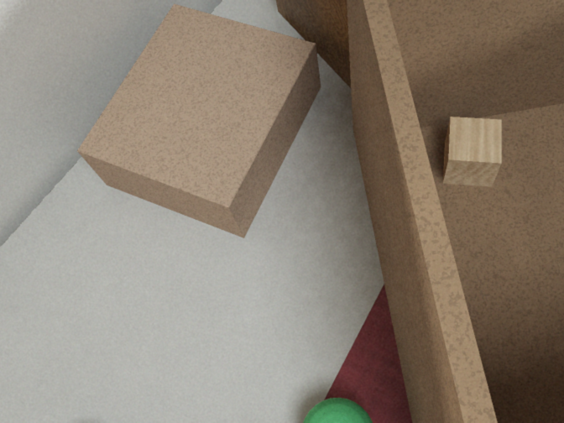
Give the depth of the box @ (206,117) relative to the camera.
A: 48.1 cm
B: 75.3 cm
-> A
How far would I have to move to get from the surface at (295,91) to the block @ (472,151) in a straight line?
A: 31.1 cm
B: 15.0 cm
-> B
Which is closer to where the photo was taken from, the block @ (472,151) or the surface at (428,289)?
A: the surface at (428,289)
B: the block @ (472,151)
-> A
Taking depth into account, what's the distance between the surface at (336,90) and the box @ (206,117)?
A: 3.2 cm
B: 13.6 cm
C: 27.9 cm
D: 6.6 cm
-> B
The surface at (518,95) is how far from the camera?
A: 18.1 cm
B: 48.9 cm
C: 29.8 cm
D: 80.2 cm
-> B
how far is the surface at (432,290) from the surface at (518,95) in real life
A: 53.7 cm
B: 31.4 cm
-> B
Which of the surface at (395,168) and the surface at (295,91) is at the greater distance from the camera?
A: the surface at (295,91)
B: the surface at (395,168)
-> A
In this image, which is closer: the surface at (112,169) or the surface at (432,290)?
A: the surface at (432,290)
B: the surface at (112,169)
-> A
